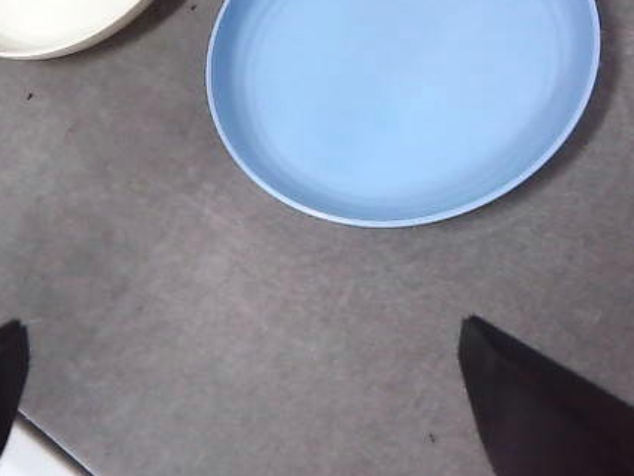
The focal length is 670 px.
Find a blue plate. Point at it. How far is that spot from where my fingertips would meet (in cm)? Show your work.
Where the fingertips would meet: at (249, 340), depth ≈ 12.3 cm
Blue plate: at (402, 63), depth ≈ 36.8 cm
Forward = object depth - fingertip depth = 36.8 - 12.3 = 24.5 cm
Right of the fingertips ≈ 8.6 cm
Down from the fingertips ≈ -9.3 cm
Total distance = √(forward² + right² + down²) = √(24.5² + 8.6² + (-9.3)²) = 27.6 cm
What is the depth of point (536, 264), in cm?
31.8
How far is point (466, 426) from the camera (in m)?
0.303
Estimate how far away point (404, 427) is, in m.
0.310
